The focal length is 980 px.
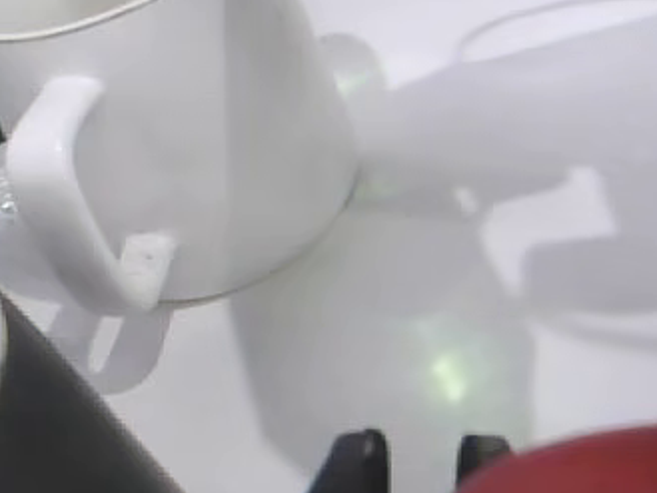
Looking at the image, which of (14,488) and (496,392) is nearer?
(14,488)

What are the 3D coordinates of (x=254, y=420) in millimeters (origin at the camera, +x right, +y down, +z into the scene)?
(-17, 41, 237)

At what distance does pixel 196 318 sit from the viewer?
26.9 centimetres

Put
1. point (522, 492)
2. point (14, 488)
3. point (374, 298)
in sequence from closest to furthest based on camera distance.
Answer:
point (522, 492), point (14, 488), point (374, 298)

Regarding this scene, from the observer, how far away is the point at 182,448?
9.35 inches

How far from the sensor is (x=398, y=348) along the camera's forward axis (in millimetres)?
239

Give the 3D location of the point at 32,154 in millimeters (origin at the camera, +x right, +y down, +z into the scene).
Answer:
(-62, -19, 213)

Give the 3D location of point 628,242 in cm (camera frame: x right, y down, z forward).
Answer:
(7.5, -0.1, 24.3)

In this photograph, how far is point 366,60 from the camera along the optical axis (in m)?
0.340

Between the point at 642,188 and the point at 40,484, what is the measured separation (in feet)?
0.563

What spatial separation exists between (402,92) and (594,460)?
25.7cm

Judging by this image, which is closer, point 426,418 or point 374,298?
point 426,418

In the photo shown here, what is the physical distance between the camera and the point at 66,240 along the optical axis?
0.716 ft

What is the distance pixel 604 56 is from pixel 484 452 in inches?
8.72

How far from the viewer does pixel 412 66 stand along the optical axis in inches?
12.94

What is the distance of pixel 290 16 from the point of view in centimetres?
25.8

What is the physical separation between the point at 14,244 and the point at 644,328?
0.196 m

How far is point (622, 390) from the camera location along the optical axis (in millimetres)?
211

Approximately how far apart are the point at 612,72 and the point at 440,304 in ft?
0.336

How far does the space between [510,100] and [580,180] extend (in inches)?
1.82

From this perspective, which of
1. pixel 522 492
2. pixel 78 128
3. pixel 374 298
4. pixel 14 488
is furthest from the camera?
pixel 374 298

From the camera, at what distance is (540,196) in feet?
0.868
